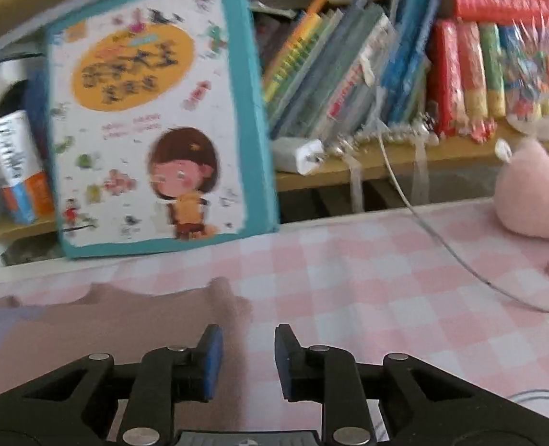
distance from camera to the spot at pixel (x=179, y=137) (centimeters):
32.5
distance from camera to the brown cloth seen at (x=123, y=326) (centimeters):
22.4
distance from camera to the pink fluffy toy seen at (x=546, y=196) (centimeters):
23.4
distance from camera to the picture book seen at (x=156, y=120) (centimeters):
32.5
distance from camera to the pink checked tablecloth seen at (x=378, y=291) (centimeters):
24.5
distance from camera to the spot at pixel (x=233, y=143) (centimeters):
32.0
